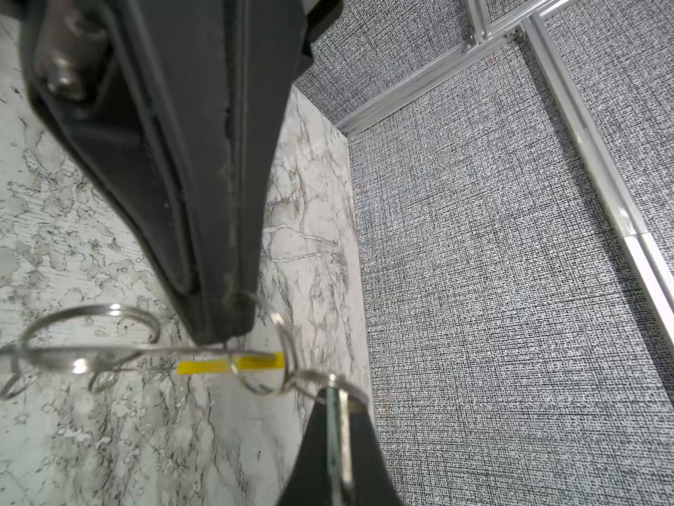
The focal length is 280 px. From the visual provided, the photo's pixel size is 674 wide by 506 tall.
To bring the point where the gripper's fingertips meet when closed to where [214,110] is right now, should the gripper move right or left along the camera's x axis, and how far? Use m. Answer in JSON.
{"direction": "left", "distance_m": 0.025}

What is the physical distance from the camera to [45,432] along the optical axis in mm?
220

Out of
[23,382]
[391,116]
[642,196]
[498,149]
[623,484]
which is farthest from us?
[391,116]

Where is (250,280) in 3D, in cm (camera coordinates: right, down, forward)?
(-2.1, 0.6, 7.0)

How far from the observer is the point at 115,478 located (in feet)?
0.804

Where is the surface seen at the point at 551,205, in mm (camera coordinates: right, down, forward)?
(393, -82, 507)

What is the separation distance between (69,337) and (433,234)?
1.960ft

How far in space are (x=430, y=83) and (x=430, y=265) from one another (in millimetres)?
443

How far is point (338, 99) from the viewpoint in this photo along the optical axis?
0.770 metres

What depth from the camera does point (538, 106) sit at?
554 millimetres

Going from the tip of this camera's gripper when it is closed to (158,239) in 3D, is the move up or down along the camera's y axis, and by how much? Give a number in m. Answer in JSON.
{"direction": "up", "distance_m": 0.050}

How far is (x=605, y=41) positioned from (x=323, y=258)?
65.1cm

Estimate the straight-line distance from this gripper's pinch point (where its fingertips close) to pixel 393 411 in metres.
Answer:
0.566

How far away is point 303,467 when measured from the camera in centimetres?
6.4

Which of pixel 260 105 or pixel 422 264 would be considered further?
pixel 422 264

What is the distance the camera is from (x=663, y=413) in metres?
0.378

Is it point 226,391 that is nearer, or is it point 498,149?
point 226,391

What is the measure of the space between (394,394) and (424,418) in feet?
0.230

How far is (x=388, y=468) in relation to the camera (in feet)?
1.852

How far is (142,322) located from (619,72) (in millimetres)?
808

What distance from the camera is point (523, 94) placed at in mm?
578

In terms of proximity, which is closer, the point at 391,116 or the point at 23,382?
the point at 23,382

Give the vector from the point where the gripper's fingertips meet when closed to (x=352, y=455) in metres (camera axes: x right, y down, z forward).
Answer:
(0.003, -0.004, -0.030)

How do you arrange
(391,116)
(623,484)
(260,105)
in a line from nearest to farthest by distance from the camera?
(260,105), (623,484), (391,116)

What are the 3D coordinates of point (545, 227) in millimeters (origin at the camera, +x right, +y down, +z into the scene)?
(381, -44, 505)

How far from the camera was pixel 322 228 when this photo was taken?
1.921ft

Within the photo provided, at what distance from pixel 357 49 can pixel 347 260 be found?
0.465 meters
